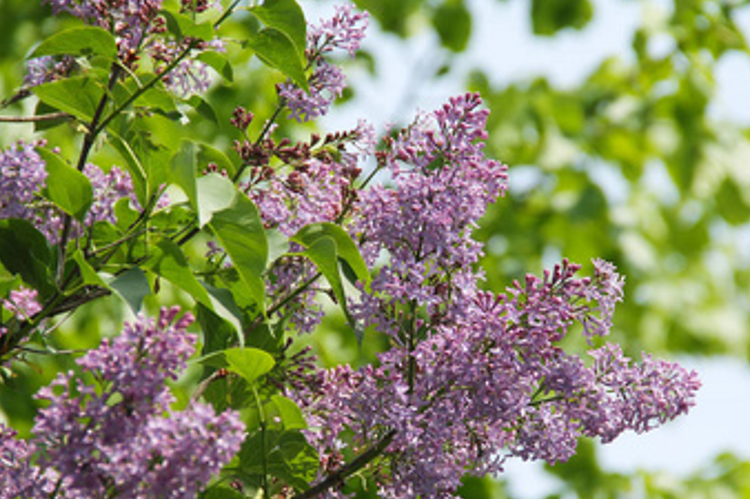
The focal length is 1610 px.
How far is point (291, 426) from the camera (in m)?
0.820
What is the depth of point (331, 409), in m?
0.832
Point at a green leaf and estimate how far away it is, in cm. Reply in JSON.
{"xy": [242, 242], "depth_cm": 73.4}
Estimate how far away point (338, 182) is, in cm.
84.0
